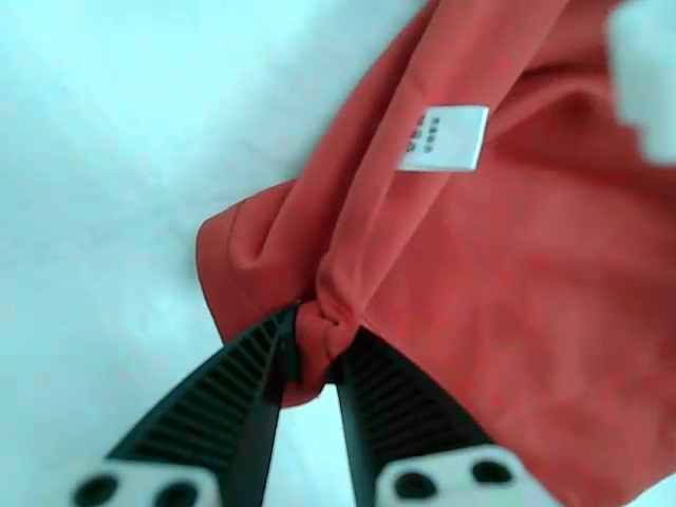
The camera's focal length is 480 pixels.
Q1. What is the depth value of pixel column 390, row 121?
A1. 12.4 cm.

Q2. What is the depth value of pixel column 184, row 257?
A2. 16.0 cm.

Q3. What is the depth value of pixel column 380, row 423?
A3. 9.0 cm.

